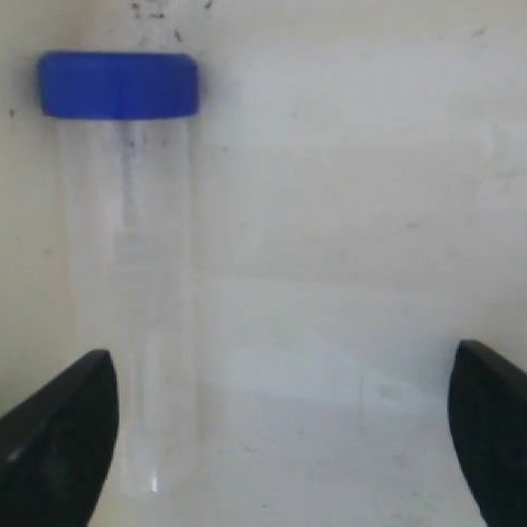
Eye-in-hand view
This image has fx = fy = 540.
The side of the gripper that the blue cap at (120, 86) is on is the left.
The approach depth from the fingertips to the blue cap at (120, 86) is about 0.016 m.
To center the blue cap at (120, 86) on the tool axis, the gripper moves 0.033 m to the left and 0.062 m up.
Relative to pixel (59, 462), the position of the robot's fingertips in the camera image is higher.
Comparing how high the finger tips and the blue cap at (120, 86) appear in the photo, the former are lower.
